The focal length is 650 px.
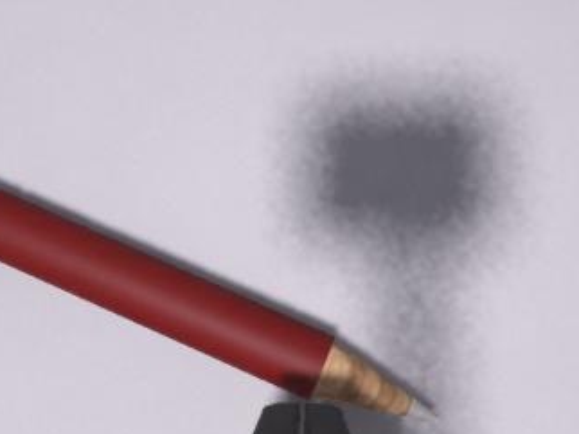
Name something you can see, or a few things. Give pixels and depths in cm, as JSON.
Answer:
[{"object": "marker", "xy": [159, 296], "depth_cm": 16.9}]

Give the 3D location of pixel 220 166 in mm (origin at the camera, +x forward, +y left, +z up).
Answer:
(198, 21, 15)

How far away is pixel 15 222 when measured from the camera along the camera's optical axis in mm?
174

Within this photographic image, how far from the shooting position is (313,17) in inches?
8.40

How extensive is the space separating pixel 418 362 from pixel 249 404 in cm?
4.8

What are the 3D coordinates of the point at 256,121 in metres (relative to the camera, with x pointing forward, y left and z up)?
(0.202, 0.010, 0.030)

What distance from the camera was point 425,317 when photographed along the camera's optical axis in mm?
186

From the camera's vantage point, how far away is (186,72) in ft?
0.678

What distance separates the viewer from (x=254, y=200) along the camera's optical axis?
0.195 m

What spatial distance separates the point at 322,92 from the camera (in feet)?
0.674

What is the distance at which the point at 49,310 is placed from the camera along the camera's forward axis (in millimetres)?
185

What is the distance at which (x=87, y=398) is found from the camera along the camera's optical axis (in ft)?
0.586
